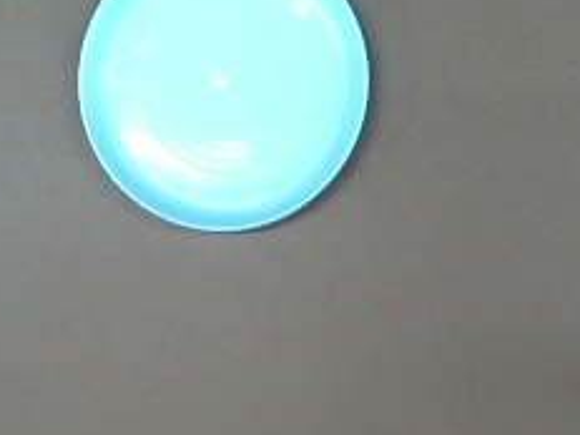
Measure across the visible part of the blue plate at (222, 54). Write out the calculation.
Physical size ≈ 18.6 cm
Edges: (79, 81), (367, 81)
Apparent size = 367 - 79 = 288 px
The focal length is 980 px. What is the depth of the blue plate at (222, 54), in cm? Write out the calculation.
Distance from the camera = focal length * physical size / apparent size = 980 * 18.6 / 288 = 63.3 cm
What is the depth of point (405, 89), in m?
0.625
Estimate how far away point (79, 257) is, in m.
0.655
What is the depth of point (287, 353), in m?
0.651
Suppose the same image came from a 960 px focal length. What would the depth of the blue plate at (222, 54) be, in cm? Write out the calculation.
Distance from the camera = focal length * physical size / apparent size = 960 * 18.6 / 288 = 62.0 cm
